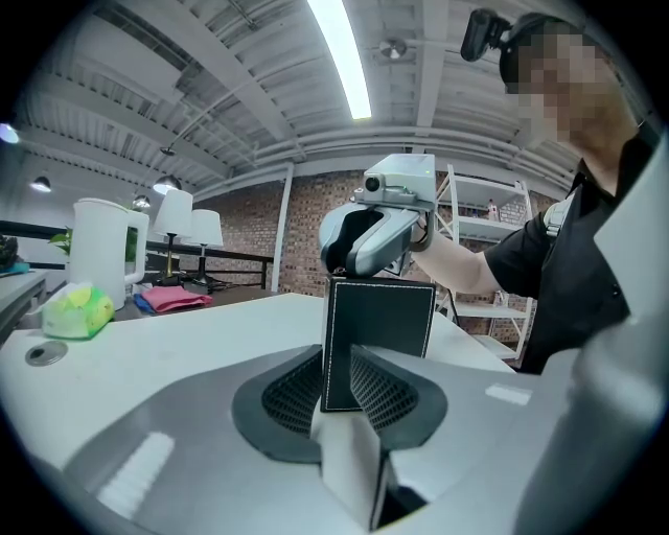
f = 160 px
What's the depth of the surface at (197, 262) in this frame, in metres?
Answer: 2.585 m
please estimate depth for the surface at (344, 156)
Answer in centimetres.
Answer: 213.0 cm
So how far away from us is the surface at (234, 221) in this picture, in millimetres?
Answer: 2647 mm
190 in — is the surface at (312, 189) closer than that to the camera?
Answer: yep
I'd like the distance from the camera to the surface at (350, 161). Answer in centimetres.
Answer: 207.2 cm
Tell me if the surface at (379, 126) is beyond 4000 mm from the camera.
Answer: nope
